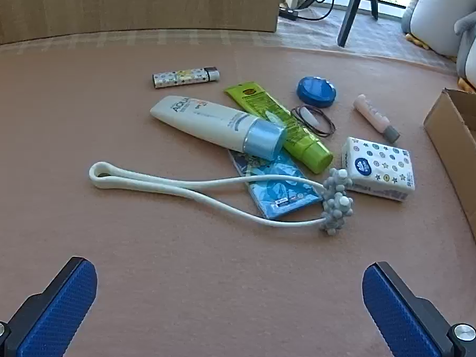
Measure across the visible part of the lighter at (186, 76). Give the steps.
Actual size ≈ 8.4 cm
Opposite edges: (152, 81), (219, 73)
Size in the image = √((219 - 152)² + (81 - 73)²) = 67 px
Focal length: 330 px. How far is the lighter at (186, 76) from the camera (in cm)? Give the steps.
Distance from the camera = focal length · actual size / size in the image = 330 · 8.4 / 67 = 41.4 cm
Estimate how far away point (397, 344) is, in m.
0.076
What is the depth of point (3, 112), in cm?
34.5
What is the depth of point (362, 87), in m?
0.429
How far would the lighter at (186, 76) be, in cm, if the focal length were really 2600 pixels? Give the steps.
Distance from the camera = focal length · actual size / size in the image = 2600 · 8.4 / 67 = 326.0 cm
